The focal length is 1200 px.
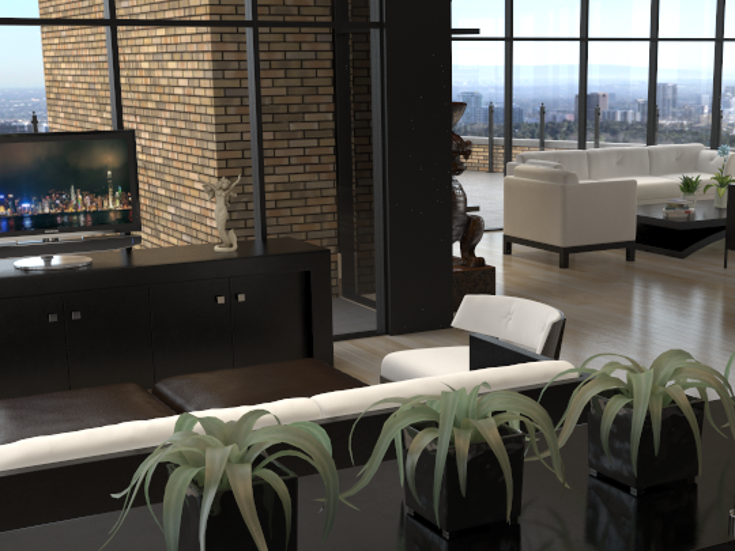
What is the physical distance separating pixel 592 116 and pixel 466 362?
8.60 metres

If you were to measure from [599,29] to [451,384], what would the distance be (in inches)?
405

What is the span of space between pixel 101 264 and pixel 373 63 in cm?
233

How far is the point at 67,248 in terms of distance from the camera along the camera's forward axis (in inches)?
263

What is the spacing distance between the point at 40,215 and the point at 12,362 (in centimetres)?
80

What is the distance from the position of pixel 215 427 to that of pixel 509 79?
37.7 feet

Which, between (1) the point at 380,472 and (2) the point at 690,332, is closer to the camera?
(1) the point at 380,472

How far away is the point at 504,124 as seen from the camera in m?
13.0

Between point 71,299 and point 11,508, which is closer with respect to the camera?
point 11,508

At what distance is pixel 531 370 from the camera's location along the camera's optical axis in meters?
3.98

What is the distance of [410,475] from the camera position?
1853 millimetres

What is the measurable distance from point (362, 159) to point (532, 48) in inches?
224

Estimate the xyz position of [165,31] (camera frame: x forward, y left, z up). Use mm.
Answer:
(7241, 1178, 1422)

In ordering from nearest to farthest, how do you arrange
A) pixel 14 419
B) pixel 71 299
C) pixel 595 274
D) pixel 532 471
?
1. pixel 532 471
2. pixel 14 419
3. pixel 71 299
4. pixel 595 274

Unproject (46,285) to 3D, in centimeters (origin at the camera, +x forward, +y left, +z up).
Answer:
(635, 166, -5)

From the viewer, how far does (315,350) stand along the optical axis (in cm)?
709

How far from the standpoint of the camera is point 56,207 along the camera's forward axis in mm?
6624

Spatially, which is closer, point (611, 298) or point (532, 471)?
point (532, 471)

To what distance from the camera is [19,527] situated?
127 inches

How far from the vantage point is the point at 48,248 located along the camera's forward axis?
21.8ft

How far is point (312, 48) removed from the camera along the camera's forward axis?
7660mm

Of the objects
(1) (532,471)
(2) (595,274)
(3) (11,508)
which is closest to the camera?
(1) (532,471)

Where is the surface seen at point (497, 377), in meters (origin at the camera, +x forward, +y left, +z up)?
(3.91, -0.43, -0.34)
